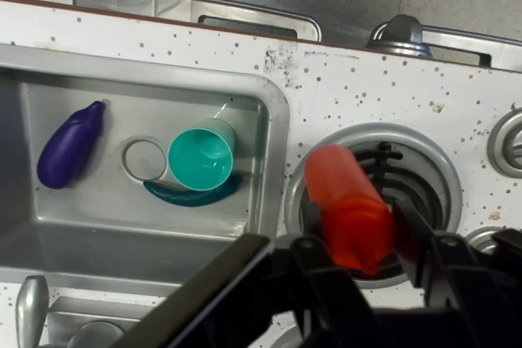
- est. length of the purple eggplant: 8.1 cm.
